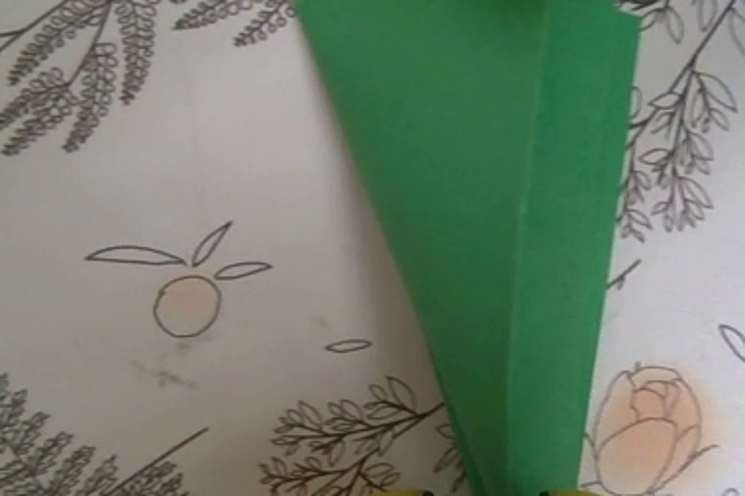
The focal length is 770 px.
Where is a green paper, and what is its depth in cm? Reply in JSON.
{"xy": [477, 77], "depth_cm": 10.0}
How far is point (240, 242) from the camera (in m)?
0.10
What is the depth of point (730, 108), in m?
0.11
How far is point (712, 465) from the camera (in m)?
0.11
